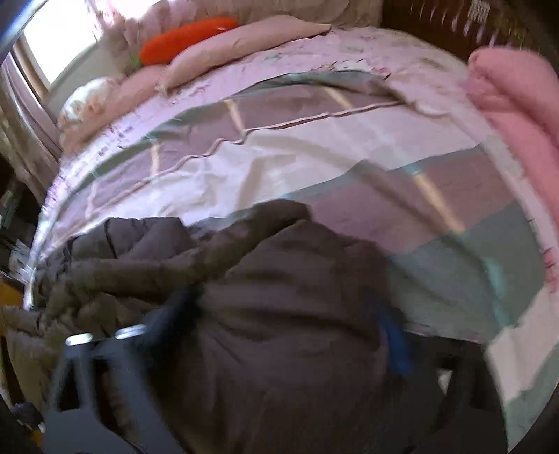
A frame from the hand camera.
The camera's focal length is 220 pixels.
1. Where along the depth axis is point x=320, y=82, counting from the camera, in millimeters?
~382 mm
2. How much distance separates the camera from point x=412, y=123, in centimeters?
~28.6 cm
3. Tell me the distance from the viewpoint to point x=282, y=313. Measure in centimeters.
~10.1 cm
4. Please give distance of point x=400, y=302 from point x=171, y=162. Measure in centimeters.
~40.9 cm
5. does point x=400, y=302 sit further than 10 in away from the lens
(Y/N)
N
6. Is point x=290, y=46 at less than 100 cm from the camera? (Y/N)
Y
